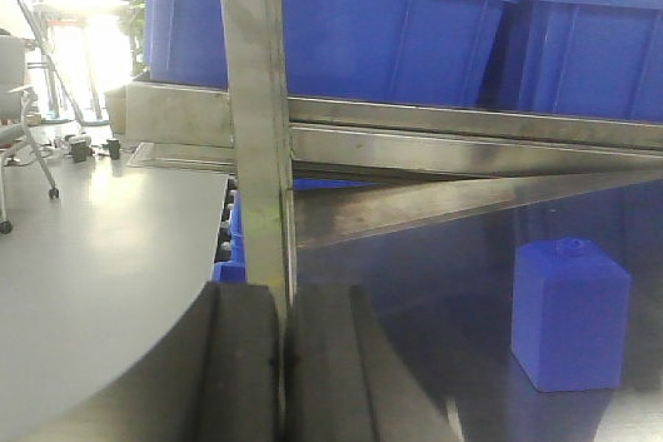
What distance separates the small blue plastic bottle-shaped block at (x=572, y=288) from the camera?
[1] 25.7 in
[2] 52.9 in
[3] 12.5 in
[3]
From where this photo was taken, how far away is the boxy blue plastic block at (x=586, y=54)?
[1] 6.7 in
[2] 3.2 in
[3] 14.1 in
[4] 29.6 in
[4]
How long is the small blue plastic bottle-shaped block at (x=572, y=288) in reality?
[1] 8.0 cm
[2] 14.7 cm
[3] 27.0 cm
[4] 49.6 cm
[1]
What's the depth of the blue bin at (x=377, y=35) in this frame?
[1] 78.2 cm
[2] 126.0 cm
[1]
